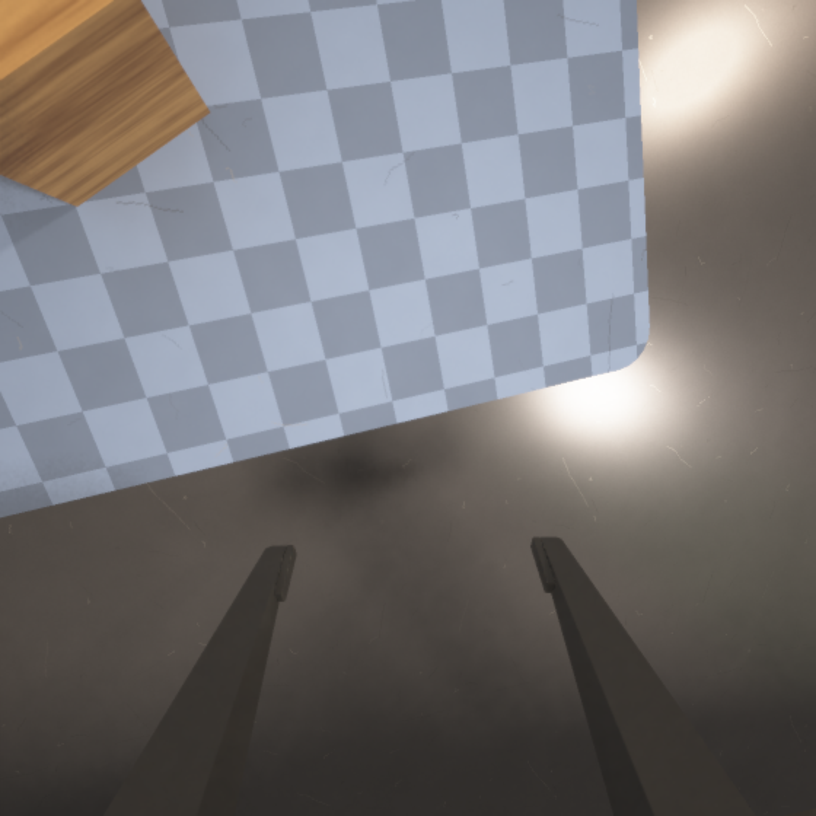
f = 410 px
Q1. Lateral offset, tool tip to the cube seen at x=86, y=93?
A1. Left by 0.074 metres.

Q2. Where does point x=155, y=337 sit laterally compared with the fingertips?
A2. Left by 0.087 metres.

Q3. Say how far the tool tip is from point x=730, y=338.
A3. 0.165 metres.

Q4. Side offset from my fingertips to point x=490, y=117?
A4. Right by 0.028 metres.

Q5. Would the cube seen at x=86, y=93 remain out ahead of the end effector after it moves 0.02 metres forward?
A5. Yes.

Q6. Point x=155, y=337 — how far ahead of the fingertips along the approach axis?
A6. 0.048 metres.

